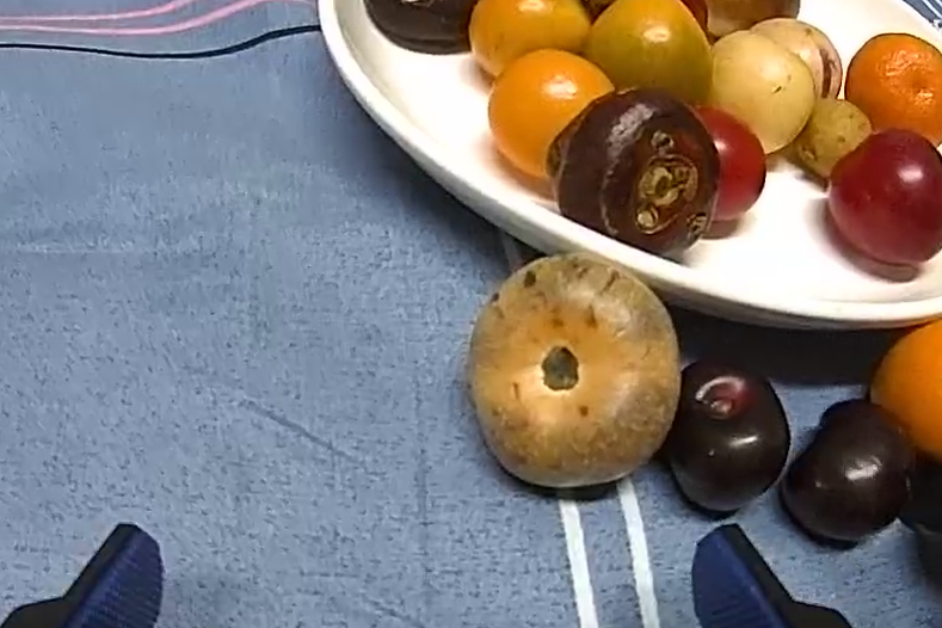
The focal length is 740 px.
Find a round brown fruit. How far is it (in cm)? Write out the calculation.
Pixel: (573, 350)
Opposite edges: (560, 255), (584, 484)
Size in the image = sqrt((584 - 560)^2 + (484 - 255)^2) = 230 px
Actual size ≈ 4.5 cm
Distance = focal length * actual size / size in the image = 740 * 4.5 / 230 = 14.5 cm
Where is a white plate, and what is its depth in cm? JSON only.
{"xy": [779, 269], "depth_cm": 18.8}
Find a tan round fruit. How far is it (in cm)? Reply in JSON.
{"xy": [758, 80], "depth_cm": 19.0}
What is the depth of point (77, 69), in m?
0.23
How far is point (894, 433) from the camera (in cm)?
13.6
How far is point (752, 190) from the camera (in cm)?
18.1
